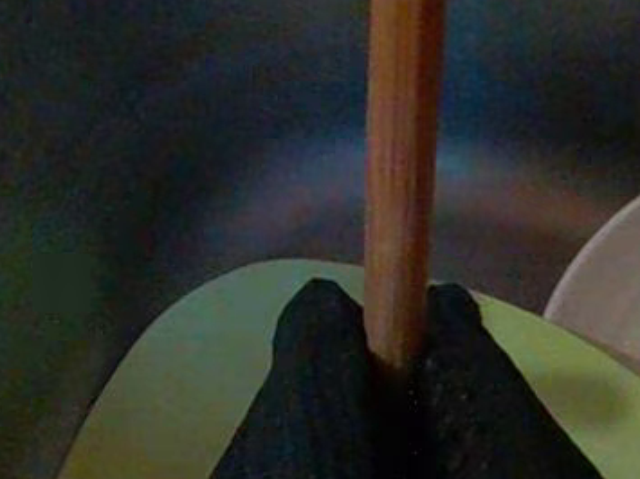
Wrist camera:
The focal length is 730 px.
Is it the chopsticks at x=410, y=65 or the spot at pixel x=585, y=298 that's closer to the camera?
The chopsticks at x=410, y=65, I think.
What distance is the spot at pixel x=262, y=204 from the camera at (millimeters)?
Its depth is about 344 mm.
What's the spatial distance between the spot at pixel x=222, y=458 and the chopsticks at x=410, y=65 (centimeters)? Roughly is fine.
Roughly 5 cm in a straight line.
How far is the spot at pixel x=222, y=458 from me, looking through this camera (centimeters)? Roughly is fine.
The depth is 7 cm.
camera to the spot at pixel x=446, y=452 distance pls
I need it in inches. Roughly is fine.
About 3 in.
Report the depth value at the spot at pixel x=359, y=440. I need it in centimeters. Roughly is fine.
Depth: 7 cm.
